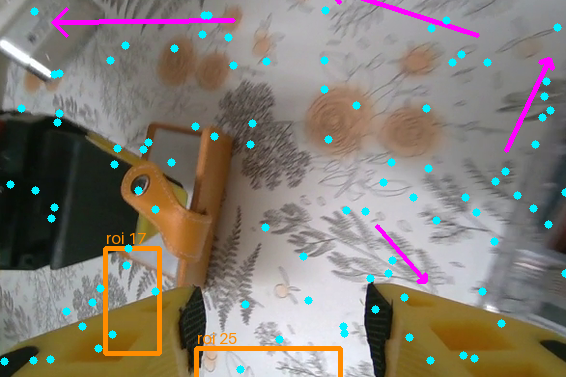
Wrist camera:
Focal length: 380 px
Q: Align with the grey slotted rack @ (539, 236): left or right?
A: right
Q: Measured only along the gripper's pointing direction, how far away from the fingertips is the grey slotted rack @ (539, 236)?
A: 1.2 inches
